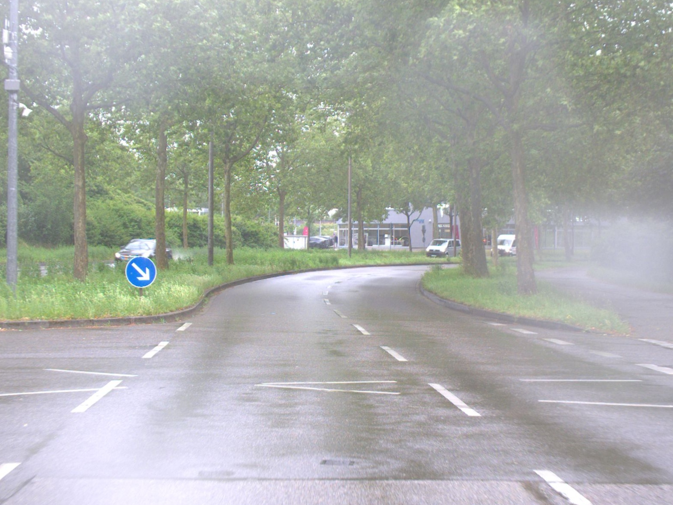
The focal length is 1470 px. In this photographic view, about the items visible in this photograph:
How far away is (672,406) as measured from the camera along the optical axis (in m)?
13.9

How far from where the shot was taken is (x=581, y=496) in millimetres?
8790

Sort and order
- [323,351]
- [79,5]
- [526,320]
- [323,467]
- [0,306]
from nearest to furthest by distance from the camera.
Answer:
[323,467] → [323,351] → [0,306] → [526,320] → [79,5]

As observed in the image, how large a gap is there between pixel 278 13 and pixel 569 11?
26.5 feet

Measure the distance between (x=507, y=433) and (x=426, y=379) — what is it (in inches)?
168

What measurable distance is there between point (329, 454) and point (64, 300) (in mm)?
16766

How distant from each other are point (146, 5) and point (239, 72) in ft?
15.2

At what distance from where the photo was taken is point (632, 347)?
72.6 feet

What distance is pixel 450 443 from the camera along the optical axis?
35.9 feet

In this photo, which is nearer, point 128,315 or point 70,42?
point 128,315

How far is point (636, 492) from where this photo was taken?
9041 mm

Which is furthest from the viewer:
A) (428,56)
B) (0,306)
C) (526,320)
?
(428,56)

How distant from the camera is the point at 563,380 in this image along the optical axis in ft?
53.6

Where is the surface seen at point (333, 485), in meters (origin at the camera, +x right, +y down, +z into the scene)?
(-0.02, 1.43, 9.04)

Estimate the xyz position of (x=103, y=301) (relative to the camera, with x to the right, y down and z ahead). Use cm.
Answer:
(-421, 87, 2646)

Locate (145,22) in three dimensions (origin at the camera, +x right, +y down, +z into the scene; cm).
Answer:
(-473, -567, 3646)

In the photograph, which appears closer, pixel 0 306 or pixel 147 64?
pixel 0 306

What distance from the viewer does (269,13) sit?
3810 cm

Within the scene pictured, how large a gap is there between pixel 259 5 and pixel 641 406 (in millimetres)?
25657

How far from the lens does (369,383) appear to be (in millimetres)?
15493

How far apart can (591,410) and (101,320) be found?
1353cm

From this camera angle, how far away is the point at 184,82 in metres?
39.4

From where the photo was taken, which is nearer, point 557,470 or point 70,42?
point 557,470
